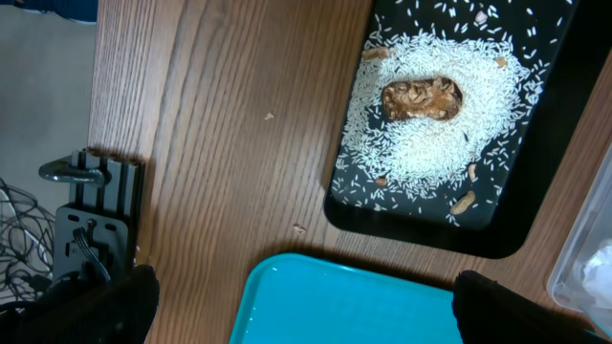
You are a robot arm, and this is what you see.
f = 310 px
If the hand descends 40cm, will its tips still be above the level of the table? No.
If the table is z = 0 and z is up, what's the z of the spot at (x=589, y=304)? Approximately 1.7cm.
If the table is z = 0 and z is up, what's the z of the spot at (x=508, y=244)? Approximately 2.0cm.
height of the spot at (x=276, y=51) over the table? Approximately 0.0cm.
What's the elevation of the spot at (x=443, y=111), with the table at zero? Approximately 1.8cm.
